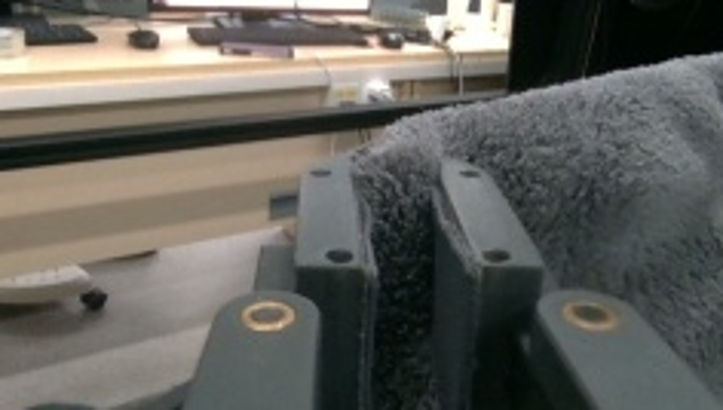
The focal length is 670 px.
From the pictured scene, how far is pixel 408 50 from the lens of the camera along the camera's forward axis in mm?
1636

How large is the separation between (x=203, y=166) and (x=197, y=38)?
0.31 metres

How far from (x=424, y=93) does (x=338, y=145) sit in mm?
256

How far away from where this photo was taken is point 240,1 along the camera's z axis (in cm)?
166.5

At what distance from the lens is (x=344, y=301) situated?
0.08 meters

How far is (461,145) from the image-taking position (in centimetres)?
11.3

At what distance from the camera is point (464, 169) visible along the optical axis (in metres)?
0.10

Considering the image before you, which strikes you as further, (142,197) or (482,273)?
(142,197)

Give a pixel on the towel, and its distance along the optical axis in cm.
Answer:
(605, 188), 13.0 cm

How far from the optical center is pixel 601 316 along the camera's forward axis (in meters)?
0.07

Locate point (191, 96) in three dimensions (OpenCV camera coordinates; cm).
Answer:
(-34.4, -22.0, 131.2)

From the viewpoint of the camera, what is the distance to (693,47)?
145.1 cm

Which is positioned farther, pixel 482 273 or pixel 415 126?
pixel 415 126

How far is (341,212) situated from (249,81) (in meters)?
1.32

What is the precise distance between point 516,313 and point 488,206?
0.02m

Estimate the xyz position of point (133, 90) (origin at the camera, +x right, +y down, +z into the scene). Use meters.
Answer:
(-0.435, -0.219, 1.228)

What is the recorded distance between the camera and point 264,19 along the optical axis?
5.647 feet

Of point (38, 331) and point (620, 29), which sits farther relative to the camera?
point (38, 331)
